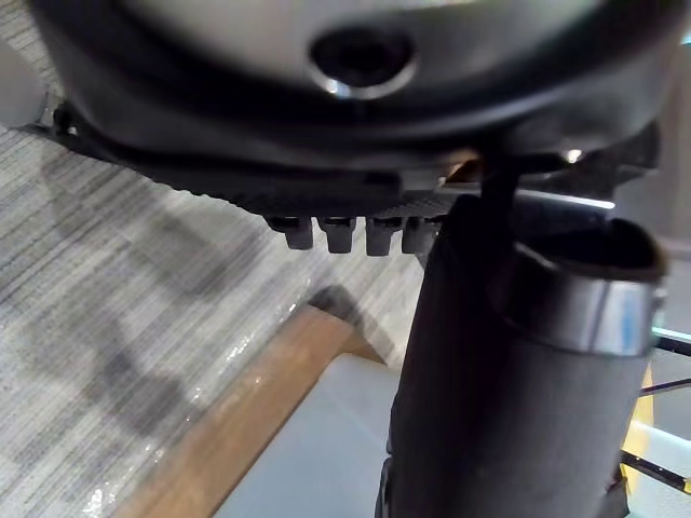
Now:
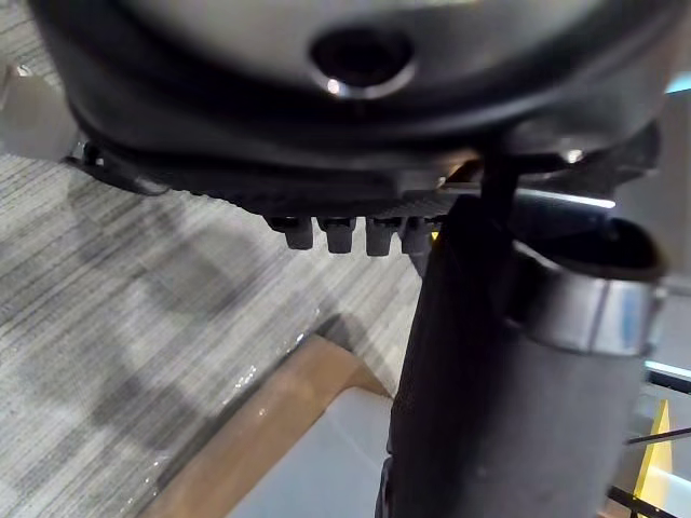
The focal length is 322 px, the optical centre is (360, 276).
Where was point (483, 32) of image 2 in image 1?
on the gripper
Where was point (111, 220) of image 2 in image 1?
[90, 192]
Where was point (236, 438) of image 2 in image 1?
[234, 406]
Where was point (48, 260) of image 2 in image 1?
[27, 235]
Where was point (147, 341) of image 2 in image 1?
[137, 315]
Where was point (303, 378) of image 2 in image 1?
[297, 347]
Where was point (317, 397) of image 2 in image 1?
[312, 364]
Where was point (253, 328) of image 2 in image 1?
[244, 300]
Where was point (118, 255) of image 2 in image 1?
[99, 227]
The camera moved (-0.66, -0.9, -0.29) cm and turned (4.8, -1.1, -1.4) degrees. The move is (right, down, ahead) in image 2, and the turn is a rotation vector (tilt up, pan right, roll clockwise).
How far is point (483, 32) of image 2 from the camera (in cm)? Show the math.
Match in image 1: it moves with the camera, so can't triangulate
Depth: about 3.9 cm
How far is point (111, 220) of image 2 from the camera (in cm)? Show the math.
Match in image 1: (90, 192)
Lens distortion: small
Corrected for the turn = (90, 192) rotated by (-4.8, 1.1, 1.4) degrees = (107, 215)
Disparity in y = 215 - 220 = -5 px, too small to triangulate
Depth: about 51.8 cm
